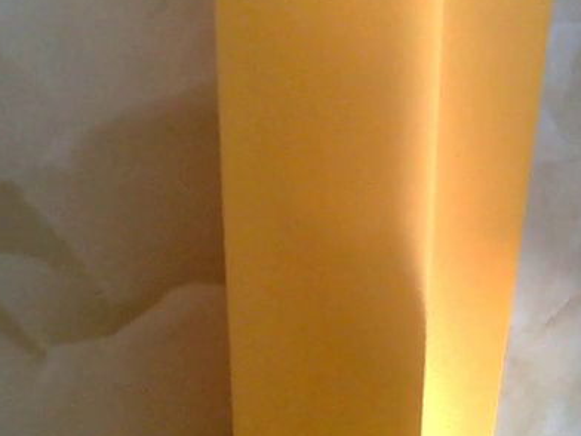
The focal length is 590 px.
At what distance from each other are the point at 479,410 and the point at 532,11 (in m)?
0.081

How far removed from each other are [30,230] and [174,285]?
19 millimetres

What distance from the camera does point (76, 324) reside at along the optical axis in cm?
7.0

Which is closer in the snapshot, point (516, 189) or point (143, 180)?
point (143, 180)

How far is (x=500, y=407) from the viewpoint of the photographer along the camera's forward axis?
0.130 metres

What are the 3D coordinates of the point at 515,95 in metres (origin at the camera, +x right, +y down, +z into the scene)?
(0.042, -0.023, 0.108)

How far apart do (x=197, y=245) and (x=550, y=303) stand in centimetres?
9.5

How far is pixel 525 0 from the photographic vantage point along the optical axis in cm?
10.5

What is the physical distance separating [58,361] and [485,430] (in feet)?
0.311

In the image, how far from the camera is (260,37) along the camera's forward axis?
5.0 centimetres

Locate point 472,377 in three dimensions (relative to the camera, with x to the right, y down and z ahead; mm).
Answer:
(38, 33, 117)

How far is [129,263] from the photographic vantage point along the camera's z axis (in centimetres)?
7.3

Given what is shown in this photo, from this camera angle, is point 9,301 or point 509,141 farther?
point 509,141

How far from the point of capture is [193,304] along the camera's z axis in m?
0.079

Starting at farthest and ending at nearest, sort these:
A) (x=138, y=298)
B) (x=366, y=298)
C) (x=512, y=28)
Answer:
(x=512, y=28)
(x=138, y=298)
(x=366, y=298)

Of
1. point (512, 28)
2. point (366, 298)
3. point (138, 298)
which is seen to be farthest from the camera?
point (512, 28)

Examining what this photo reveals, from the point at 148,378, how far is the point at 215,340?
11mm

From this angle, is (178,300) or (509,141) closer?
(178,300)

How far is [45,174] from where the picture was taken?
0.066 metres

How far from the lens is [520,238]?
0.393 ft

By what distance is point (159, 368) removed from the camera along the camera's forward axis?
78mm

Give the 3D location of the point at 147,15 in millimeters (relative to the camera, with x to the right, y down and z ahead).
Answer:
(-16, -23, 70)
